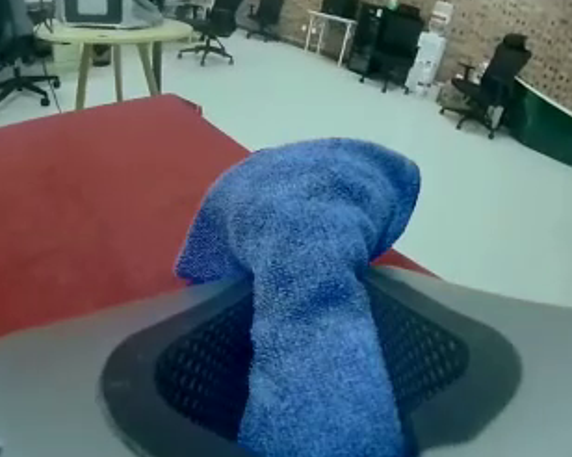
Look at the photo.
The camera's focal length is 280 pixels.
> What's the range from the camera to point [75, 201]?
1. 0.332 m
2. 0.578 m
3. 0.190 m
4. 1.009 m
3
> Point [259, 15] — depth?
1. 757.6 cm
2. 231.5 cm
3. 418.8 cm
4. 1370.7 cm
3
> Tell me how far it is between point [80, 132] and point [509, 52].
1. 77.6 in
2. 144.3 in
2
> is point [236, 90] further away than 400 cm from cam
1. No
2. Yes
1
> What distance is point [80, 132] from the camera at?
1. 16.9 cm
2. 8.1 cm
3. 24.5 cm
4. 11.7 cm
3
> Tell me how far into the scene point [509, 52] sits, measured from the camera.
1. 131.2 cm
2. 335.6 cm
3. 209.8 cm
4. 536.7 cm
3
